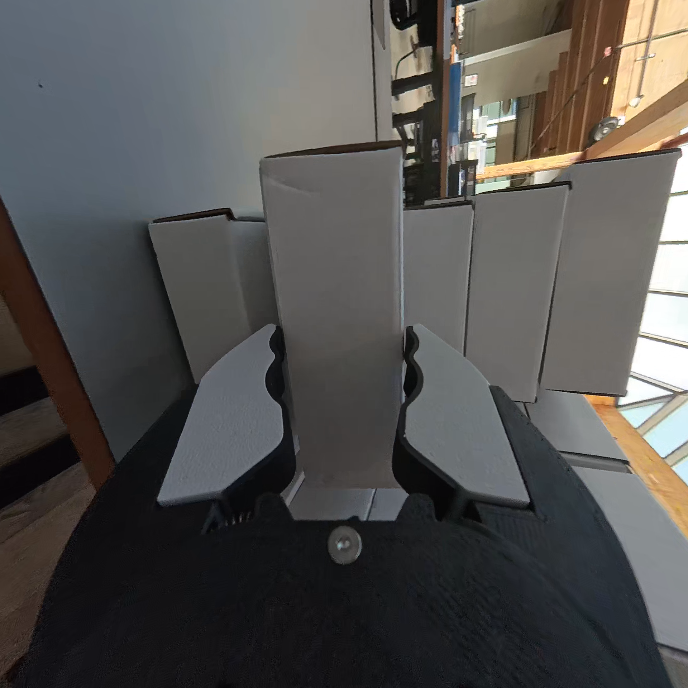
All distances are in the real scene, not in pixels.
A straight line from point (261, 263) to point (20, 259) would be 9.1 cm long.
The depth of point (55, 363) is 12.5 cm.
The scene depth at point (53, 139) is 11.6 cm.
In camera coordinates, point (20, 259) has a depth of 11.0 cm.
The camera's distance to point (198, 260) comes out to 14.6 cm.
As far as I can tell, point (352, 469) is 14.9 cm from the camera.
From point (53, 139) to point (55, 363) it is 9.1 cm.
